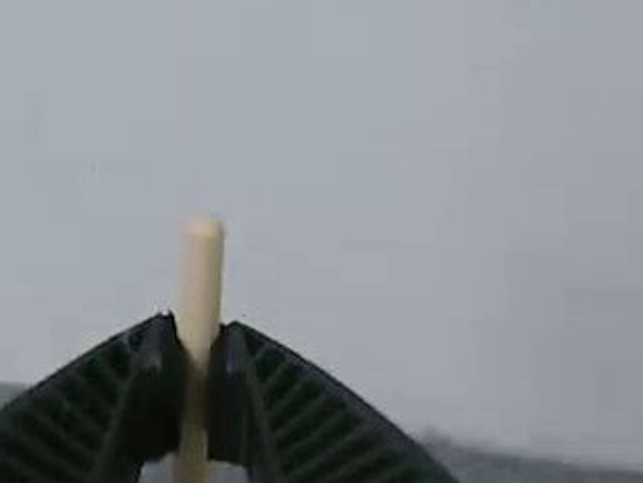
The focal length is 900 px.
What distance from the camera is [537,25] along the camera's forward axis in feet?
1.061

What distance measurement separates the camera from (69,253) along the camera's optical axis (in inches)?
16.89

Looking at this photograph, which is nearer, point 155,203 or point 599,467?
point 155,203

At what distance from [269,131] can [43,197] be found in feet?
0.388

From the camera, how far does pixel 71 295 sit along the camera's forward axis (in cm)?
44.5

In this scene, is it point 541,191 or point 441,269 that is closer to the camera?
point 541,191

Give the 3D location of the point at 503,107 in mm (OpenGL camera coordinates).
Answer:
(69, 51, -345)

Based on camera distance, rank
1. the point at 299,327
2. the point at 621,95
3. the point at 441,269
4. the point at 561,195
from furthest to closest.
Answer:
the point at 299,327 > the point at 441,269 > the point at 561,195 > the point at 621,95

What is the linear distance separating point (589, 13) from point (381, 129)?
8.9cm

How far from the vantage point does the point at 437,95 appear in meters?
0.347

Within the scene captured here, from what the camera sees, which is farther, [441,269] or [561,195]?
[441,269]

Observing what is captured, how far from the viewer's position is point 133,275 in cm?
43.1

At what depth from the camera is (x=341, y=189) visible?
0.380m

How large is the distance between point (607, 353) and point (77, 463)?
13.74 inches

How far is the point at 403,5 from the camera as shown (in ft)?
1.074

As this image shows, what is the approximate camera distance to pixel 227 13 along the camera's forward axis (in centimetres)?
34.1

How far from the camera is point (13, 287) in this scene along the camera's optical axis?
44.9 centimetres

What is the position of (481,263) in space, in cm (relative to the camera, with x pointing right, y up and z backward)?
(6.8, -0.9, -39.2)

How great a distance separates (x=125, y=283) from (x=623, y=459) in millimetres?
248

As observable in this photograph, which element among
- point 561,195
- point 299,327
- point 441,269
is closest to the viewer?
point 561,195

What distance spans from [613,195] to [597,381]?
102mm

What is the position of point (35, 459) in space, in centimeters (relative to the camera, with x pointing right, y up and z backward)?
(-2.9, -2.2, -9.3)

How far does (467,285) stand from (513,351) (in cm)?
4.2
